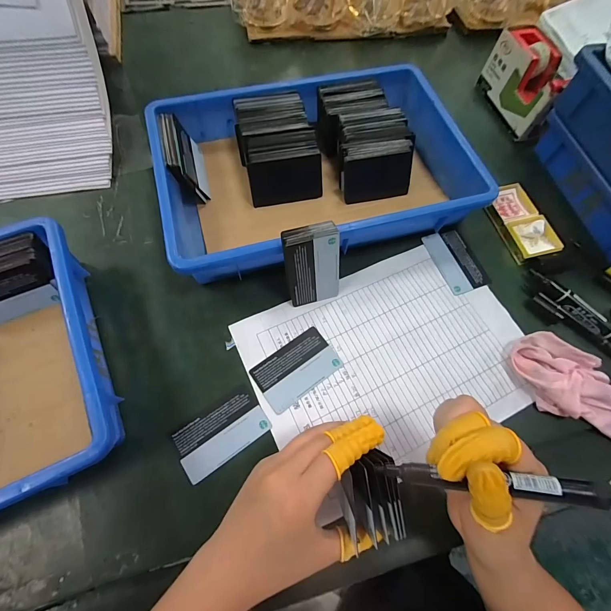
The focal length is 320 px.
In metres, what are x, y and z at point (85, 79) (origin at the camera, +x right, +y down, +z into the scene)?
(-0.279, -0.286, 0.401)

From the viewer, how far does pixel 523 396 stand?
1.080 feet

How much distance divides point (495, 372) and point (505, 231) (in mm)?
185

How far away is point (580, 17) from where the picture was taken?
1.743ft

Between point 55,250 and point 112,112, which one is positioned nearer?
point 55,250

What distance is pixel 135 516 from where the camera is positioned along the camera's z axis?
0.27 m

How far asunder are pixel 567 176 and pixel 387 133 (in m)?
0.25

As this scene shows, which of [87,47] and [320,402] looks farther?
[87,47]

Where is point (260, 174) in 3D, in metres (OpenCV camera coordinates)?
(-0.054, -0.156, 0.377)

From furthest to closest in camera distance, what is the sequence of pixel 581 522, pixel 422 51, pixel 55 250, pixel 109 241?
pixel 581 522
pixel 422 51
pixel 109 241
pixel 55 250

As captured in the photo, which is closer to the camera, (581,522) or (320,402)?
(320,402)

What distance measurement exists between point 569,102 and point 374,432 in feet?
1.48

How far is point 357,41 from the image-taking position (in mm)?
552

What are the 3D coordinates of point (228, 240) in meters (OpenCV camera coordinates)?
(-0.092, -0.078, 0.378)

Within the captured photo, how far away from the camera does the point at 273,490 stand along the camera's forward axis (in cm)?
21.2

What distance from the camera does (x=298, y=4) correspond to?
1.675 ft

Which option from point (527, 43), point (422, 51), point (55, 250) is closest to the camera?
point (55, 250)

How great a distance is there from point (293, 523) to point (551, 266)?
41.5cm

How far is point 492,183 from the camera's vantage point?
357 millimetres

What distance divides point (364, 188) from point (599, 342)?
1.033 ft

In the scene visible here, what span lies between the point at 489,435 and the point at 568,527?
111.3cm

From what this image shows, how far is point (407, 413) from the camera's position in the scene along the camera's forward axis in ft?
1.04

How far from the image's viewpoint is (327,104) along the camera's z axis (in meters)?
0.41
